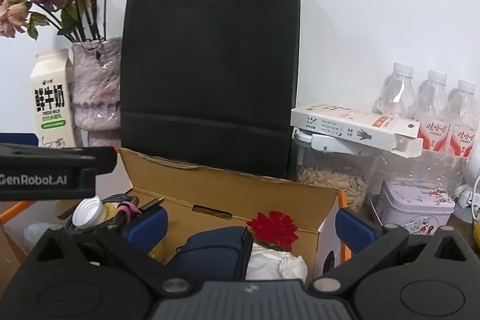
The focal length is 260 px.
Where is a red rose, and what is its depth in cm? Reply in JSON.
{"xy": [275, 231], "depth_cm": 27.5}
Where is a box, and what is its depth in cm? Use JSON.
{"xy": [391, 133], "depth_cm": 24.6}
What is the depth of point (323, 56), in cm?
37.0
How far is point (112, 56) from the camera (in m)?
0.336
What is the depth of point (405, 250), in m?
0.074
